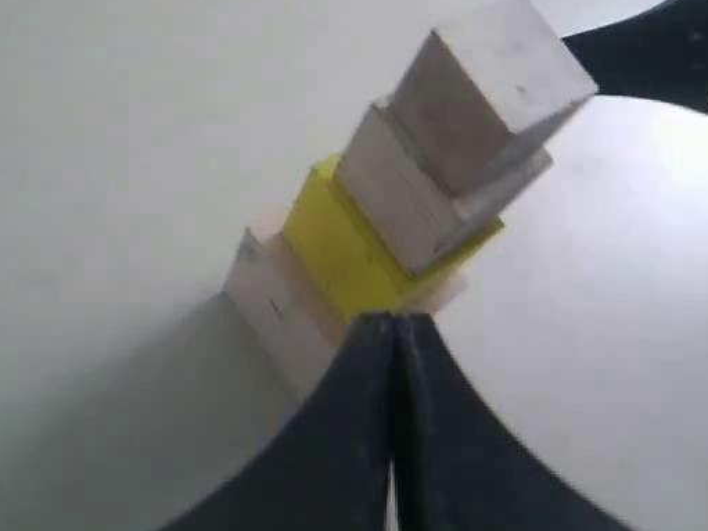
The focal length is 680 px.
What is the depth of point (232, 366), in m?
0.352
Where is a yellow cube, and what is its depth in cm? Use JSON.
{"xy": [337, 244], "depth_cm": 27.2}
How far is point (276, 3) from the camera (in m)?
0.482
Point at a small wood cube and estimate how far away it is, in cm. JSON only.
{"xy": [495, 82], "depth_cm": 19.2}
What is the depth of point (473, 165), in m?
0.204
